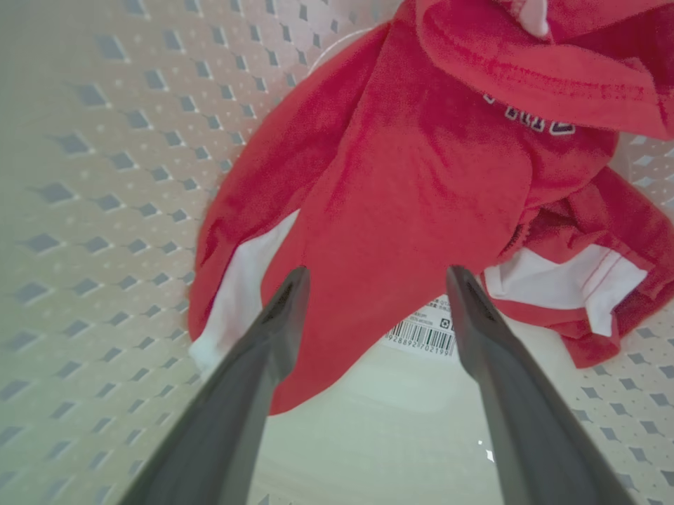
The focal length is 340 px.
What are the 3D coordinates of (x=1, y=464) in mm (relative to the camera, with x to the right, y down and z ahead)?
(-81, 51, 84)

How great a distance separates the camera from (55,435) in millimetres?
100

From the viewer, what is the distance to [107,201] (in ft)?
0.331

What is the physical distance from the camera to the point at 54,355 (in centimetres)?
9.7

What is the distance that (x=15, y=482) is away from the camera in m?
0.088

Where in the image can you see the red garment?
[417, 174]

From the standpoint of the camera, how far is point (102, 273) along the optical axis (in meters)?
0.107

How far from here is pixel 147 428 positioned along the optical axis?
137 millimetres

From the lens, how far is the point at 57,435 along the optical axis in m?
0.100

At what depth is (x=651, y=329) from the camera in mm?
127

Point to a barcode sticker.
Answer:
(427,332)
